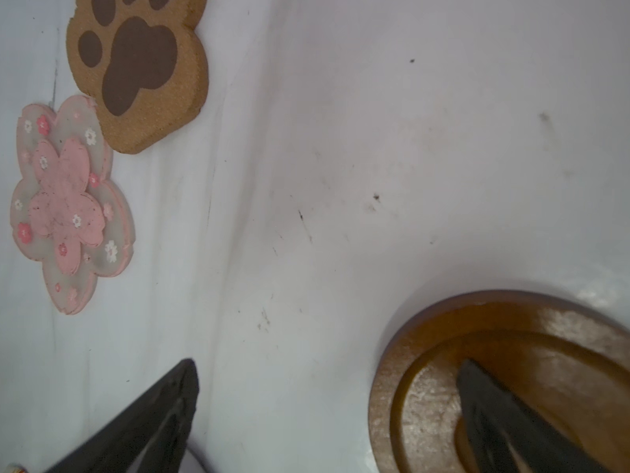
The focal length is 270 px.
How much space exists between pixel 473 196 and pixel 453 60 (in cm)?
4.8

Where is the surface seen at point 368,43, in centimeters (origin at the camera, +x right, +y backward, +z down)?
(2.2, -10.5, -7.4)

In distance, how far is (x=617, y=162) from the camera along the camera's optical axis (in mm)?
79

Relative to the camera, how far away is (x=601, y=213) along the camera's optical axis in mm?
83

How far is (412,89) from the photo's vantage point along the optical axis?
0.100 metres

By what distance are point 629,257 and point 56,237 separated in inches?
13.31

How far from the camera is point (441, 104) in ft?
0.318

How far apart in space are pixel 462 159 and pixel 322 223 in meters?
0.063

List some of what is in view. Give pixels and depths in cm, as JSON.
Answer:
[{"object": "brown disc", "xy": [570, 327], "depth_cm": 8.2}]

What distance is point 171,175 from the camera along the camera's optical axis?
0.161 m

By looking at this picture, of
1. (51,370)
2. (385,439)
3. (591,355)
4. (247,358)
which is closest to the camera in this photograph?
(591,355)

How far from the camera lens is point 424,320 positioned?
101 mm

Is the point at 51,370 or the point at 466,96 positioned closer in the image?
the point at 466,96

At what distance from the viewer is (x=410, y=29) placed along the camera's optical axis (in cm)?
9.8

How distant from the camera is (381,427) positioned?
114mm

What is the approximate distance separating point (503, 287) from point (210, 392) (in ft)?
0.556

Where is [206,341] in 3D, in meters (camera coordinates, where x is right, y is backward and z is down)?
(-0.066, -0.166, 0.059)

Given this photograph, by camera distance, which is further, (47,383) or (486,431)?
(47,383)
